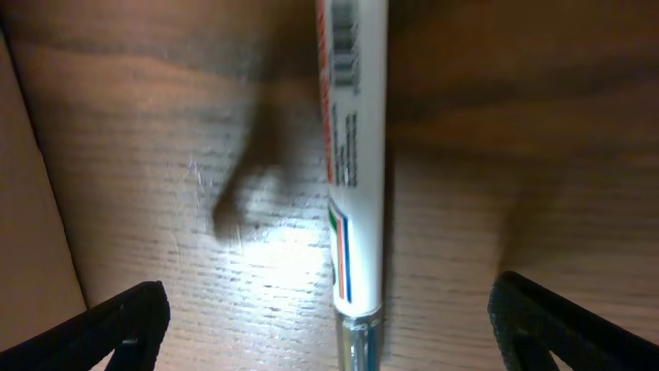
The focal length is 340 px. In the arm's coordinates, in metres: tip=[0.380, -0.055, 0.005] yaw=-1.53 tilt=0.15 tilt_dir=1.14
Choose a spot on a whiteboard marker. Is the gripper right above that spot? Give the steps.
Whiteboard marker: pixel (351, 19)
Spot straight below the gripper: (328, 295)
Gap right in the image ≈ 0.006 m
Gap up in the image ≈ 0.074 m
Image right, in the arm's axes = (cos(yaw), sin(yaw)) = (cos(-1.53), sin(-1.53)) = (0.041, -0.999)
Image up, in the arm's axes = (-sin(yaw), cos(yaw)) = (0.999, 0.041)
Move = gap right · image right + gap up · image up = 0.006 · (0.041, -0.999) + 0.074 · (0.999, 0.041) = (0.074, -0.003) m
New position = tip + move = (0.380, -0.055) + (0.074, -0.003) = (0.454, -0.058) m
Length of the move = √(0.074² + (-0.003)²) = 0.074 m
Lined up (within 0.02 m)? 0.074 ≥ 0.02, so no
